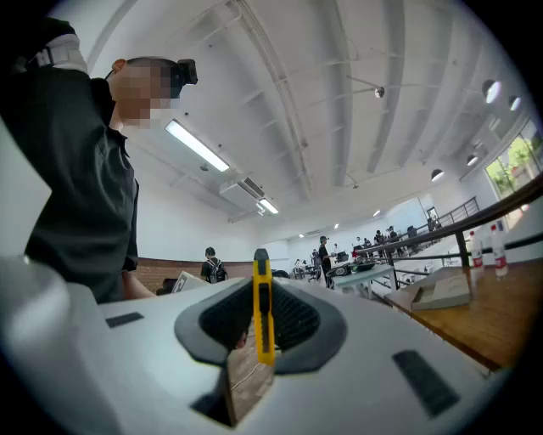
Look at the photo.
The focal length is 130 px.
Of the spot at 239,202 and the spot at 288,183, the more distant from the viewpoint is the spot at 288,183.
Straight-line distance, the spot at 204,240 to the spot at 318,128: 13.1 feet.
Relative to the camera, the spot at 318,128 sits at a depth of 8.1 feet.
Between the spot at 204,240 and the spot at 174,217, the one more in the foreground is the spot at 174,217.
